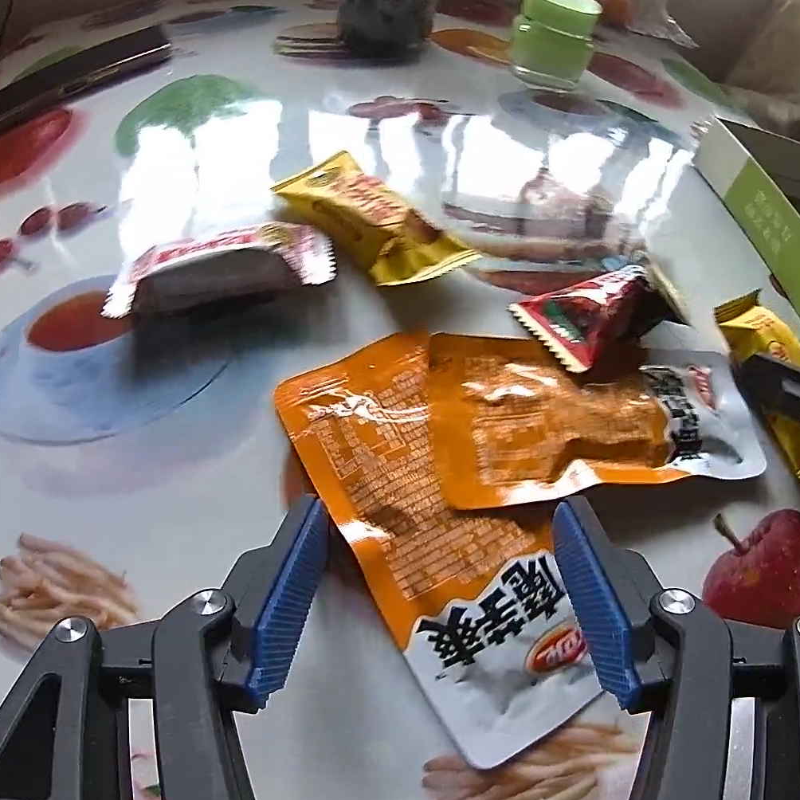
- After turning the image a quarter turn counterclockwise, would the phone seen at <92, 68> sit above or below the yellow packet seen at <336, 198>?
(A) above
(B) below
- (B) below
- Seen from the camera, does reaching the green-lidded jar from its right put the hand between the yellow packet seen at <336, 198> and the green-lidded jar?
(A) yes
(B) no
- (B) no
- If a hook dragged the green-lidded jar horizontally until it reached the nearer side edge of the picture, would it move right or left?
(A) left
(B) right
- (B) right
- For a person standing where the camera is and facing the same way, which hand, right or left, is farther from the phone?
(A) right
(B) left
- (A) right
